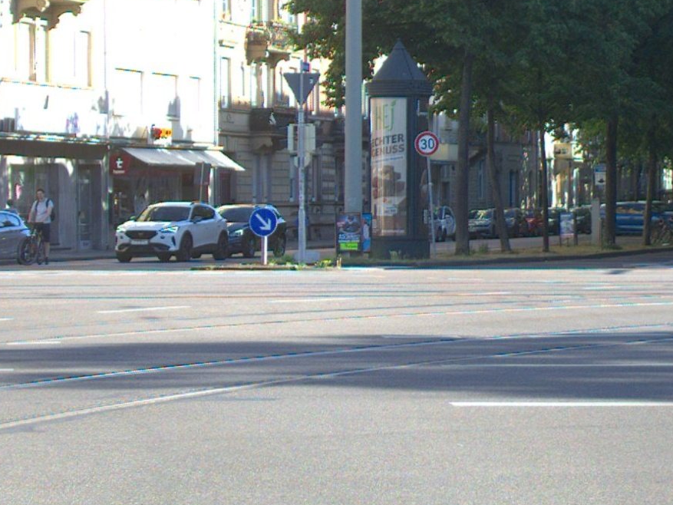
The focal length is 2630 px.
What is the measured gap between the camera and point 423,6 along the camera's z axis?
68.4 meters

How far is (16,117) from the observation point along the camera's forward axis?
3089 inches

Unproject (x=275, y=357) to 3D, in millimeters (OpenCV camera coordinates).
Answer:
(-498, 842, 21322)

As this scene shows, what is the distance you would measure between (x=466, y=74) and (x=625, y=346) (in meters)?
52.6

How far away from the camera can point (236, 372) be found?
1949 cm

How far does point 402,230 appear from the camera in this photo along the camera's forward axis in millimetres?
65299

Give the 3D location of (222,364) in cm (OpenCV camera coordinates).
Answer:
(-89, 87, 2047)

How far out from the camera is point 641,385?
61.3ft

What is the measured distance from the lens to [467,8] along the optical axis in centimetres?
6745

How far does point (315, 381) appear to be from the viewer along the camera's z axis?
18.7m

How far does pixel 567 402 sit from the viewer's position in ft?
56.8

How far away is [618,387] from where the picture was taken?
18495mm

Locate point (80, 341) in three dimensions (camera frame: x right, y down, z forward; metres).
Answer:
(-2.29, 0.78, 23.49)
